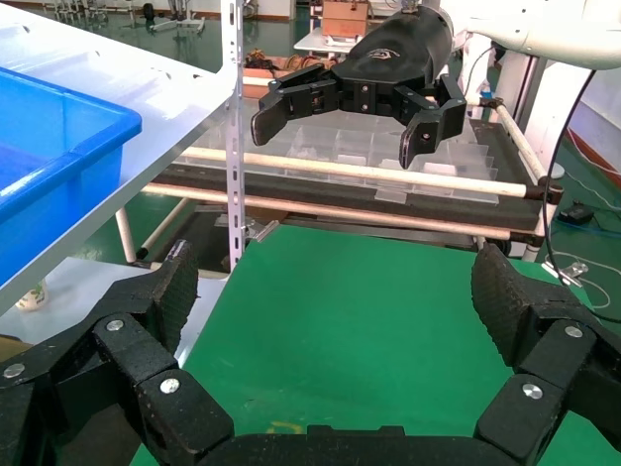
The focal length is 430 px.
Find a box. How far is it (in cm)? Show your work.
Location: (343, 14)
Edges: (322, 18), (366, 19)
Size in the image = √((366 - 322)² + (19 - 18)²) = 44 px
Physical size ≈ 36.3 cm
Depth = focal length × physical size / size in the image = 430 × 36.3 / 44 = 354.7 cm
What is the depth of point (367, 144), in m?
1.116
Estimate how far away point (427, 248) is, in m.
0.787
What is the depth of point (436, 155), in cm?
109.0
